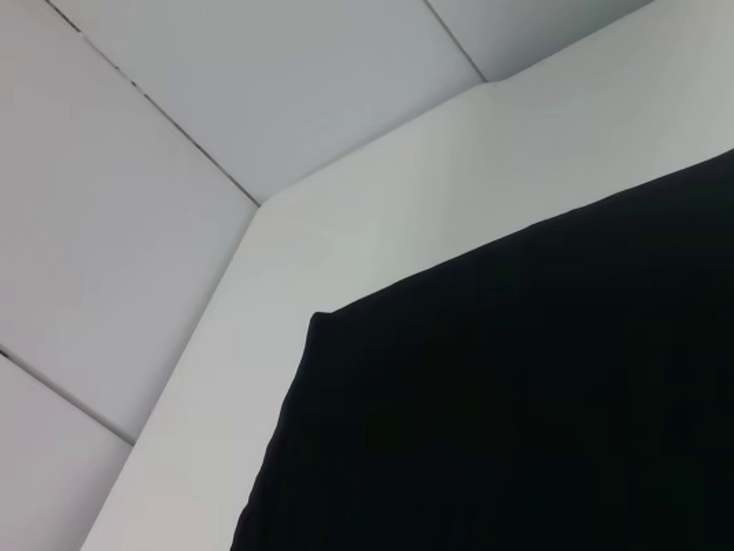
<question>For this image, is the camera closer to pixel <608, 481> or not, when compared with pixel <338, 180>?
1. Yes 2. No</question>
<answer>1. Yes</answer>
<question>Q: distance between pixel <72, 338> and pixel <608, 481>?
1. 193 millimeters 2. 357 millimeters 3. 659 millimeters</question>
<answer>3. 659 millimeters</answer>
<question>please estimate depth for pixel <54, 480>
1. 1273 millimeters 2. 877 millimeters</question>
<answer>2. 877 millimeters</answer>
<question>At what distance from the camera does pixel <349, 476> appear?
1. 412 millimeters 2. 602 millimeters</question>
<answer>2. 602 millimeters</answer>
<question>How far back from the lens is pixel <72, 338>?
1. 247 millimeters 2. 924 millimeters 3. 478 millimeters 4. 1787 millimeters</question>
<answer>2. 924 millimeters</answer>
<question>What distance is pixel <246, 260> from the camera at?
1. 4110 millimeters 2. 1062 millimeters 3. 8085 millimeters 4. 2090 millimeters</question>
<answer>2. 1062 millimeters</answer>
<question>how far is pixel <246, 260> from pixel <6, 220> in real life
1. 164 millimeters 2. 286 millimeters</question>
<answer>2. 286 millimeters</answer>
